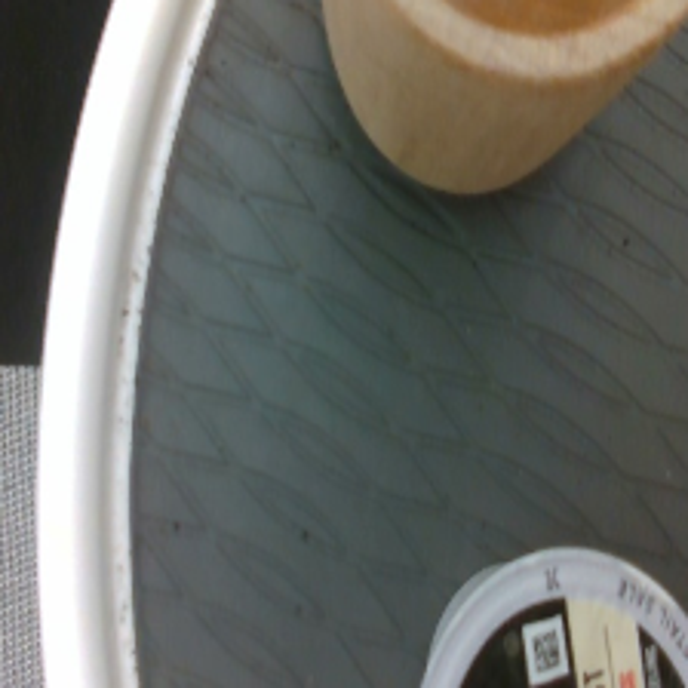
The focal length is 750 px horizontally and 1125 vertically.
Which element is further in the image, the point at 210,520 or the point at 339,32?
the point at 210,520

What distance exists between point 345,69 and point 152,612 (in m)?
0.08

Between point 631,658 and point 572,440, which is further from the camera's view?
point 572,440

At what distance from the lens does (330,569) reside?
0.16 m

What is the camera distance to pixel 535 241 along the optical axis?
6.29 inches

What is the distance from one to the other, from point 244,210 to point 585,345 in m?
0.07

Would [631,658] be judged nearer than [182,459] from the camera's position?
Yes

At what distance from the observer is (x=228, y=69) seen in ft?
0.53

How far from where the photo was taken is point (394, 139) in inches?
5.31

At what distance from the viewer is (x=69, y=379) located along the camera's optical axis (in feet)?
0.49

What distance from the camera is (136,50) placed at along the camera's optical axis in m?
0.15

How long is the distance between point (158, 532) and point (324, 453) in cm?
3.6

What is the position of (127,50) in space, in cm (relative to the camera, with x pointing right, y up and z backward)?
(-4.5, 3.9, -15.2)

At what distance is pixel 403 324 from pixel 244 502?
4.2 cm

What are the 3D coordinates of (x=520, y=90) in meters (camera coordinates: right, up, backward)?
(0.020, 0.021, -0.093)

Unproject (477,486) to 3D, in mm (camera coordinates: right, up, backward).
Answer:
(26, -20, -158)

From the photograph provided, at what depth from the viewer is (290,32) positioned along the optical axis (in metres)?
0.16

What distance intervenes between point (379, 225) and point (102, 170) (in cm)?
5.6

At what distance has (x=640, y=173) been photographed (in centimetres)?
16.0

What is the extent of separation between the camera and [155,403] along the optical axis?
158 millimetres

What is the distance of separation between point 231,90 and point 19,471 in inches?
8.78
